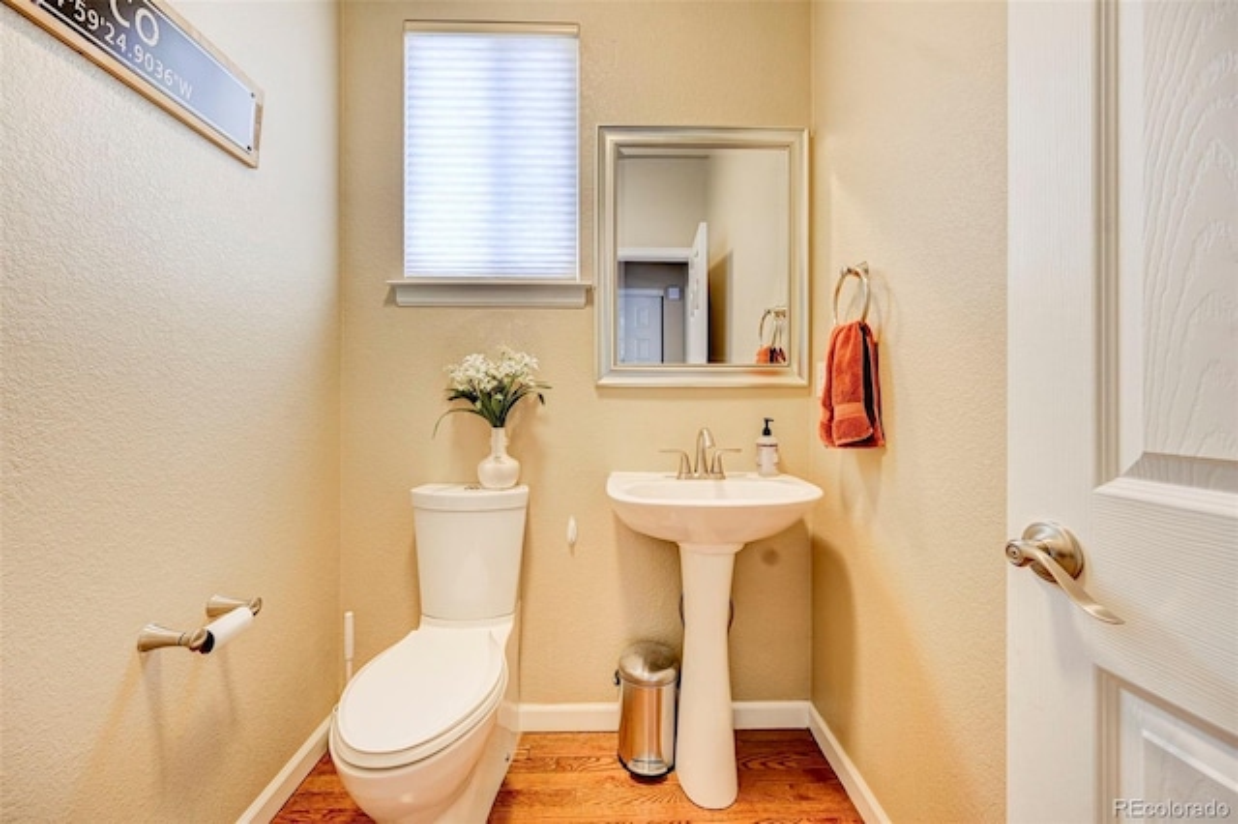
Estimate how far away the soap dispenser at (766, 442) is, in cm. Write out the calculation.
Endpoints: (766, 417), (768, 476)
True size ≈ 18.8 cm
Size in pixels = sqrt((768 - 766)^2 + (476 - 417)^2) = 59 px
Focal length ≈ 520 px
Depth = focal length * true size / size in pixels = 520 * 18.8 / 59 = 165.7 cm
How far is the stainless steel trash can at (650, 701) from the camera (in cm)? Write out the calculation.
Endpoints: (646, 640), (646, 779)
True size ≈ 40.0 cm
Size in pixels = 779 - 640 = 139 px
Depth = focal length * true size / size in pixels = 520 * 40.0 / 139 = 149.6 cm
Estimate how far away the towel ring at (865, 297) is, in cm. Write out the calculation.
Endpoints: (862, 261), (862, 323)
True size ≈ 15.9 cm
Size in pixels = 323 - 261 = 62 px
Depth = focal length * true size / size in pixels = 520 * 15.9 / 62 = 133.4 cm
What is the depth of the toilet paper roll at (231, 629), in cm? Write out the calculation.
Endpoints: (200, 650), (253, 609)
True size ≈ 12.7 cm
Size in pixels = sqrt((253 - 200)^2 + (650 - 609)^2) = 67 px
Depth = focal length * true size / size in pixels = 520 * 12.7 / 67 = 98.6 cm
